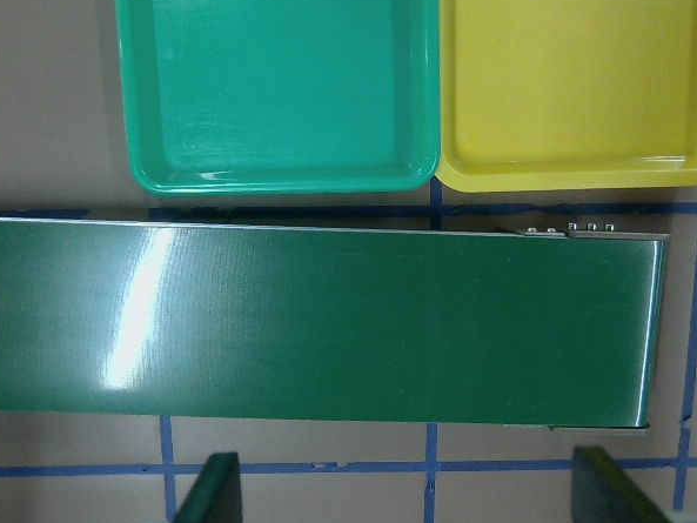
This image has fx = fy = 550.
Please report the distance between the lens and the point at (319, 79). Report lengths in cm.
Answer: 45.4 cm.
Quick one: depth of the point at (555, 129)? Report lengths in cm.
Answer: 46.0 cm.
From the camera, how far is the point at (185, 163)? Report lengths in cm.
Answer: 46.6 cm.
Could you estimate how far the point at (41, 91) is from the camera? Report lengths in cm.
Answer: 46.2 cm.
